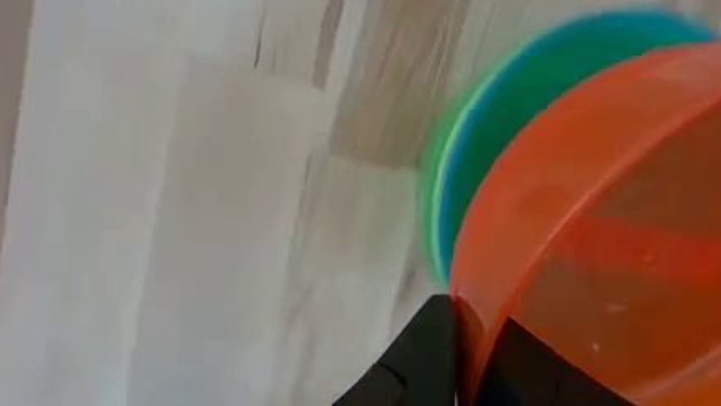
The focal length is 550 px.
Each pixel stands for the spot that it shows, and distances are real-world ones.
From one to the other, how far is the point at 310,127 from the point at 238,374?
0.095 metres

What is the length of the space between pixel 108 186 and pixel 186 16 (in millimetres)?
60

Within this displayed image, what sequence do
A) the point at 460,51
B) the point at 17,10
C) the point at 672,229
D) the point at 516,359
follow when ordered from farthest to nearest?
the point at 460,51, the point at 17,10, the point at 672,229, the point at 516,359

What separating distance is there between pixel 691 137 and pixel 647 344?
0.178 feet

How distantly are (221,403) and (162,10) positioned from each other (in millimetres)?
138

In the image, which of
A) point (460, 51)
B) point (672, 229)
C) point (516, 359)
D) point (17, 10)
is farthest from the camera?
point (460, 51)

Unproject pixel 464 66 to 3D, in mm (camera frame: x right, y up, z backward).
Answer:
(38, 50, -200)

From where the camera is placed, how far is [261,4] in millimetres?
185

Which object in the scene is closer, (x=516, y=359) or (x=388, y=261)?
(x=516, y=359)

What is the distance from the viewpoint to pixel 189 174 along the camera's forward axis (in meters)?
0.190

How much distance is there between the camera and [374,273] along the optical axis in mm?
207

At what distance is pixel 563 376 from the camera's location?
68 mm

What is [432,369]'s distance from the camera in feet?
0.236

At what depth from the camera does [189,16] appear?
18.2cm

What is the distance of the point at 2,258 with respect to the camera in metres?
0.185

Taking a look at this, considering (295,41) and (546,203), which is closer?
(546,203)

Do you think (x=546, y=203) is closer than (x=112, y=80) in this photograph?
Yes

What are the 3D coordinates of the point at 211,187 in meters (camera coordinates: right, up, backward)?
(-0.050, 0.005, -0.192)

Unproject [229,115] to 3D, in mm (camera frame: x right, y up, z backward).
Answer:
(-43, 29, -189)

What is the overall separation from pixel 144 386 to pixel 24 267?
5.6 centimetres

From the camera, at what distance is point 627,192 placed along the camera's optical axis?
121 mm

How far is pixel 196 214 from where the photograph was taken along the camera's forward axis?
19.3 centimetres

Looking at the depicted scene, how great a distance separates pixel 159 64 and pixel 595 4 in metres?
0.158
